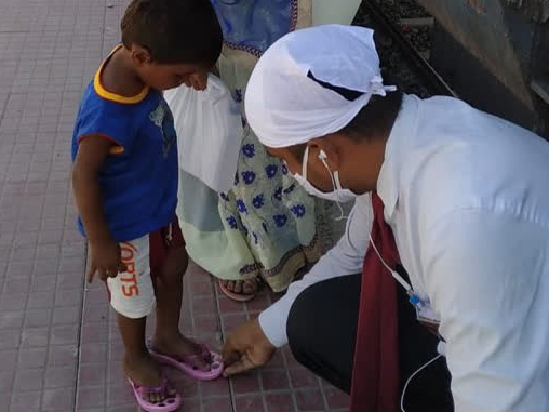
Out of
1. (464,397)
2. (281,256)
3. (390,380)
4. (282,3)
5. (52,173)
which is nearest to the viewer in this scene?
(464,397)

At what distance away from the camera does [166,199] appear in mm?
2107

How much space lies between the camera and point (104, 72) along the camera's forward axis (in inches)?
74.6

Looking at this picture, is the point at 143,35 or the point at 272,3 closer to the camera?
the point at 143,35

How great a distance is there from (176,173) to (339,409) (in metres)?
0.82

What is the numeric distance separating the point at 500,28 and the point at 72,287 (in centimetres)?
166

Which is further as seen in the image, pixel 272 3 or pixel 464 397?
pixel 272 3

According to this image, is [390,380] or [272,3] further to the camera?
[272,3]

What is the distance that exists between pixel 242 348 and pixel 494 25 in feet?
4.31

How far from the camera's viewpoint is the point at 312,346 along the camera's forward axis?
1.93m

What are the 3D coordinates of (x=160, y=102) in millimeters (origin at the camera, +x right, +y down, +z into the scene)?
(-283, -258, 1992)

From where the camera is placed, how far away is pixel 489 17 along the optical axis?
2.57m

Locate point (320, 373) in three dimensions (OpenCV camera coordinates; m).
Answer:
(0.11, 0.42, 2.01)

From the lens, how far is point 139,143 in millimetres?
1956

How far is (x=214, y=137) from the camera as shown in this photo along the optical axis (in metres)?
2.33

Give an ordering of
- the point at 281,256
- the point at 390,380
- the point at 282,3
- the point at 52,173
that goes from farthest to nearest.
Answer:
the point at 52,173 > the point at 281,256 > the point at 282,3 > the point at 390,380

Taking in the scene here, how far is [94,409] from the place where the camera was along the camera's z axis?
7.53 ft

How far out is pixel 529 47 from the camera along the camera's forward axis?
246cm

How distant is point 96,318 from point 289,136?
149 centimetres

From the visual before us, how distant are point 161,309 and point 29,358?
46cm

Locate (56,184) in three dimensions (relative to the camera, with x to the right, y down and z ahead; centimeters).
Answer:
(-92, -9, 341)

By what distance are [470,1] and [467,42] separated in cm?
28

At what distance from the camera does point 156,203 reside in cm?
206
